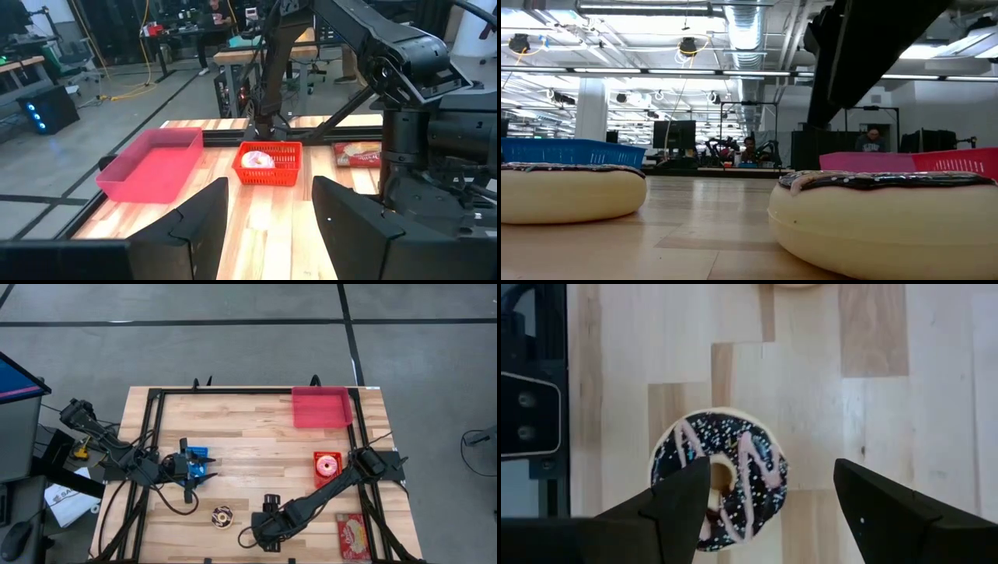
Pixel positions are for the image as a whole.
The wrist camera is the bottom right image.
Operator: Estimate the sideways and vertical offset of the black frame rail @ (532, 408) from the gripper's line of sight.
Robot: Left by 13 cm and up by 2 cm
Operator: Estimate the sideways and vertical offset of the chocolate-iced doughnut @ (737, 478) from the gripper's line of sight.
Robot: Left by 2 cm and down by 2 cm
Operator: I need the approach-axis distance from the fingertips to the chocolate-iced doughnut @ (737, 478).
Robot: 2 cm
Operator: Determine the axial distance between the fingertips and the black frame rail @ (532, 408).
Robot: 4 cm
